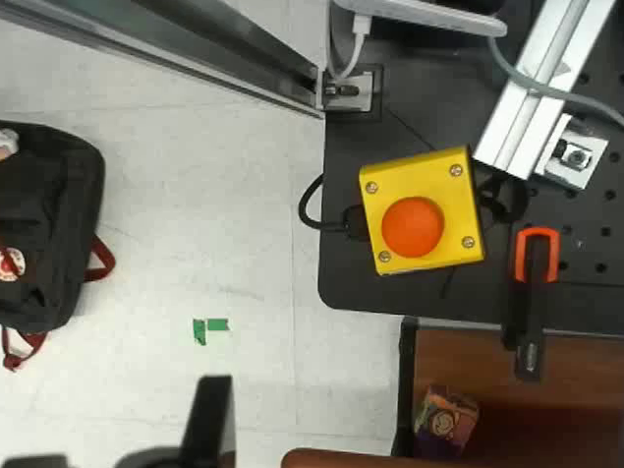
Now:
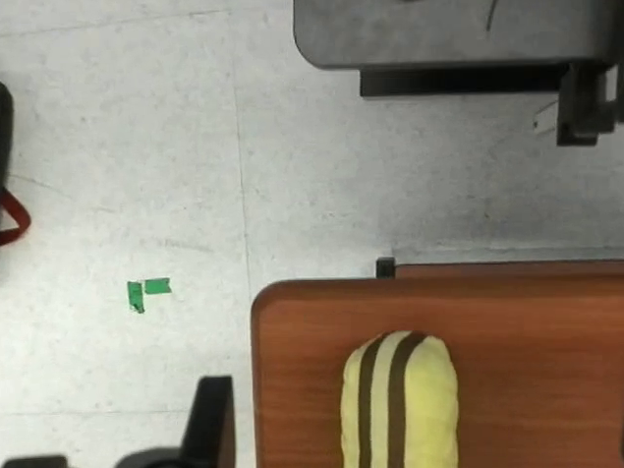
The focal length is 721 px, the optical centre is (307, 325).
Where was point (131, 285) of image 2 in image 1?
[196, 322]
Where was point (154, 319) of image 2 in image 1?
[214, 351]
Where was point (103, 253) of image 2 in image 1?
[174, 293]
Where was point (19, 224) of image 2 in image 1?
[105, 265]
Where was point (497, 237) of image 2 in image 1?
hidden
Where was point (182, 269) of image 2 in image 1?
[238, 313]
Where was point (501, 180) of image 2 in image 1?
hidden
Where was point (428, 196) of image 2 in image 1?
hidden
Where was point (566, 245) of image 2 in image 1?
hidden
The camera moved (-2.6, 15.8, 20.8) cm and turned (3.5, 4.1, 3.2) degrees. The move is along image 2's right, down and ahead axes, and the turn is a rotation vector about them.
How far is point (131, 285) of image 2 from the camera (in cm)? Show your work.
In image 1: (196, 322)
Lens distortion: small
Without the rotation = (196, 322) rotated by (-3.5, -4.1, -3.2) degrees = (143, 374)
Parallax in y = 374 - 285 = 89 px
Pixels from centre = 374 - 325 = 49 px
Depth = (focal length * move down - pixels from centre * move ahead) / parallax = (721 * 15.8 - 49 * 20.8) / 89 = (11391.8 - 1019.2) / 89 = 10372.6 / 89 = 116.5 cm
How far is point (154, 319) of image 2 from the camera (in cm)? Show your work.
In image 1: (214, 351)
Lens distortion: small
Without the rotation = (214, 351) rotated by (-3.5, -4.1, -3.2) degrees = (163, 403)
Parallax in y = 403 - 319 = 84 px
Pixels from centre = 403 - 325 = 78 px
Depth = (focal length * move down - pixels from centre * move ahead) / parallax = (721 * 15.8 - 78 * 20.8) / 84 = (11391.8 - 1622.4) / 84 = 9769.4 / 84 = 116.3 cm
